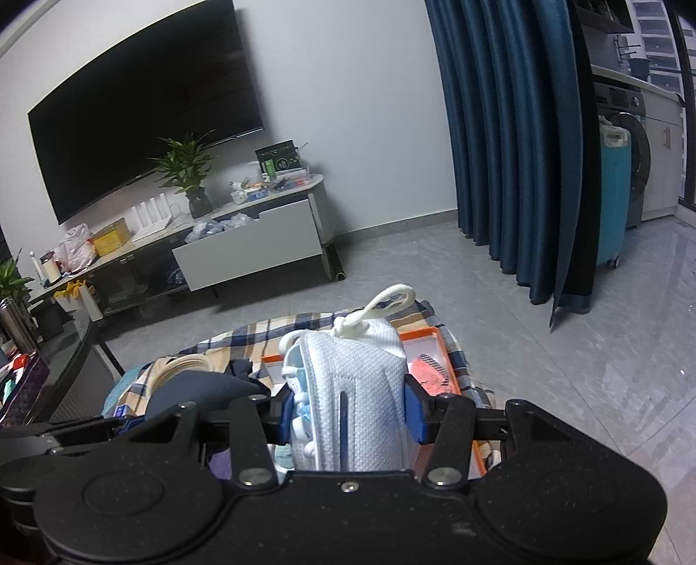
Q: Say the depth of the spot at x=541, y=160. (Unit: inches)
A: 30.5 inches
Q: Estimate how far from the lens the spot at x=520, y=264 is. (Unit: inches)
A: 43.3 inches
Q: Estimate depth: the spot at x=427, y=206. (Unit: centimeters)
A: 173.8 centimeters
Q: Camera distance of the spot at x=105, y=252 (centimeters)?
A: 136.6 centimeters
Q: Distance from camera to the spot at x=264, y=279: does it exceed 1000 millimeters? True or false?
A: True
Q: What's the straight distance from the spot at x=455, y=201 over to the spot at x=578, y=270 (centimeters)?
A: 104.2 centimeters
